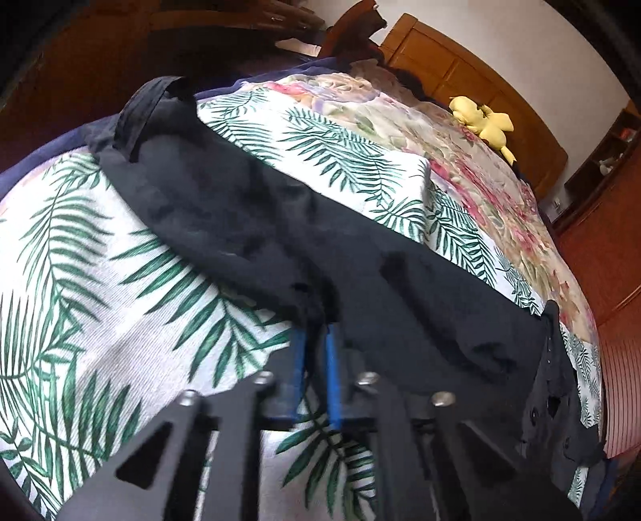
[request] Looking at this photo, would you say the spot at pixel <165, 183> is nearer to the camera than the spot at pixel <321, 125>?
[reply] yes
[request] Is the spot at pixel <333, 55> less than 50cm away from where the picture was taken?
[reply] no
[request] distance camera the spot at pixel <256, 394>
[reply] 6.5cm
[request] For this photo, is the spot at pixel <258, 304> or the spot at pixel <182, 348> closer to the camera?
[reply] the spot at pixel <182, 348>
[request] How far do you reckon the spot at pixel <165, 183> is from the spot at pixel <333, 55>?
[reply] 92.3cm
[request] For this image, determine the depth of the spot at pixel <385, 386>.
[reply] 7.0cm
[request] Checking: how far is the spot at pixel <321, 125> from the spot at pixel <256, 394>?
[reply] 28.3cm
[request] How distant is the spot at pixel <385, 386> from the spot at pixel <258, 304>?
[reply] 6.8cm
